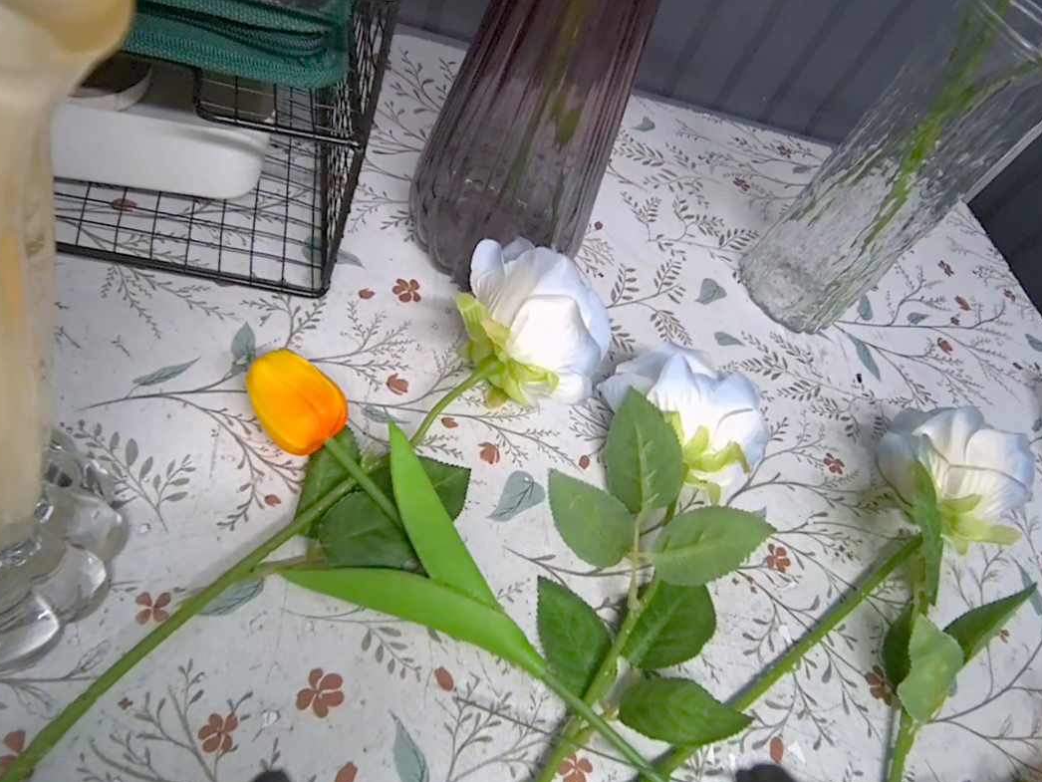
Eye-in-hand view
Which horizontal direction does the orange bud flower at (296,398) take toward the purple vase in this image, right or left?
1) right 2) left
1
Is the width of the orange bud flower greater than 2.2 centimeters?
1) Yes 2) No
1
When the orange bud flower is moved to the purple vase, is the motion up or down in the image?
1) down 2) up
2
